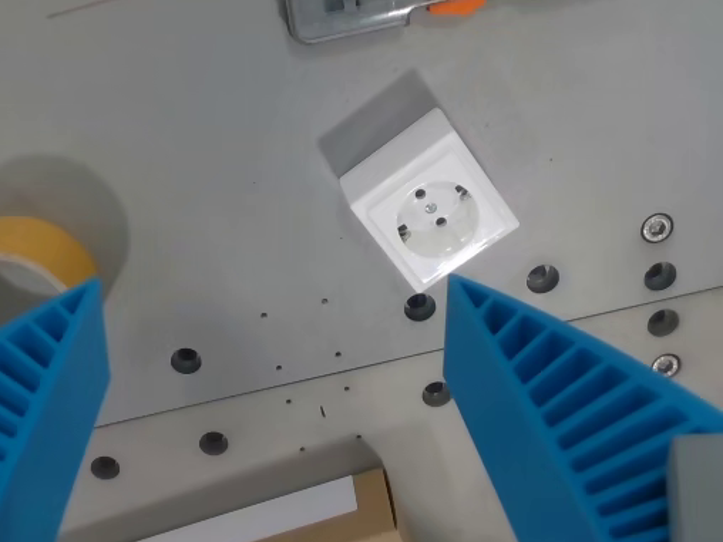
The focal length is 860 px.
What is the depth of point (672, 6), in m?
0.43
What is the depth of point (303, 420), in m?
0.53
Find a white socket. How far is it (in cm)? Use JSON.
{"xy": [420, 195], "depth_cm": 43.4}
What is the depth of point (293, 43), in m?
0.43
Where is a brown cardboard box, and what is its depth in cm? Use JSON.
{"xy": [367, 532], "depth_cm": 49.4}
